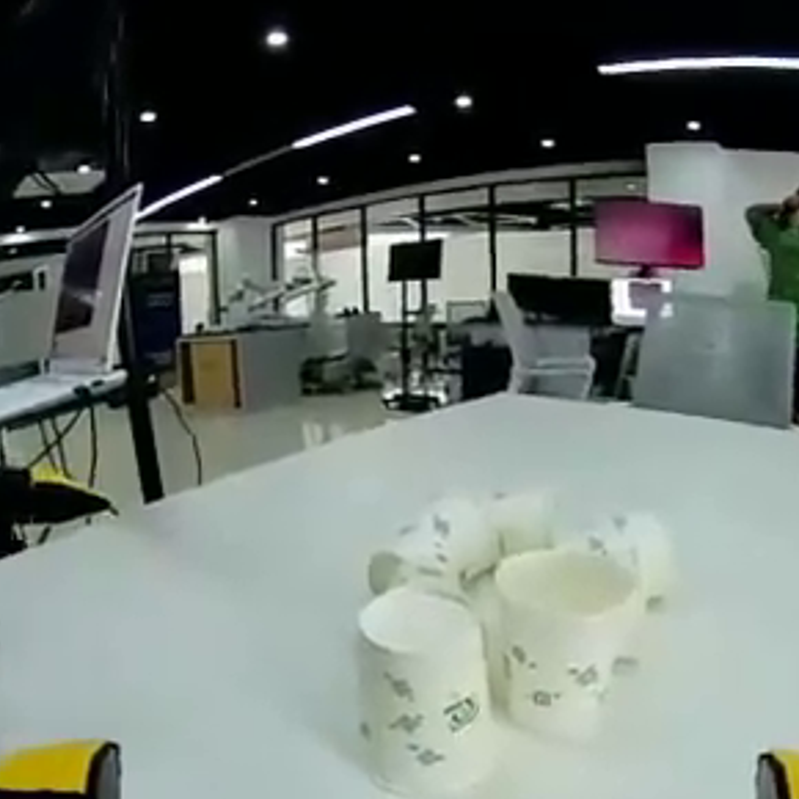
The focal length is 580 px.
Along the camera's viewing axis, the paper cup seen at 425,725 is 24.2 cm out.
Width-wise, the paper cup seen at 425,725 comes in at 5.7 cm.
